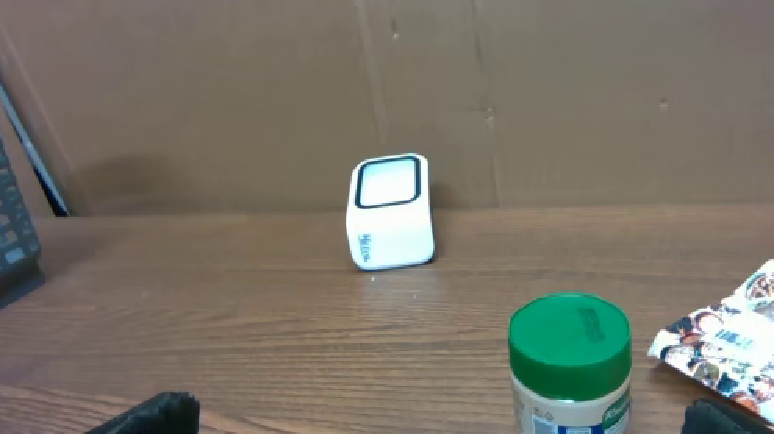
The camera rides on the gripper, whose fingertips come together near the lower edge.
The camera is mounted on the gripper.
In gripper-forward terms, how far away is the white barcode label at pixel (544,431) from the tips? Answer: 5.2 inches.
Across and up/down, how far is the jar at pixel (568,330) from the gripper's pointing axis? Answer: 2.7 inches to the right and 3.5 inches down.
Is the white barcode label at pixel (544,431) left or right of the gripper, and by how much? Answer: 2.2 inches to the right.
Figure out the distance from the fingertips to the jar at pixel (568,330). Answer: 7.6 inches.
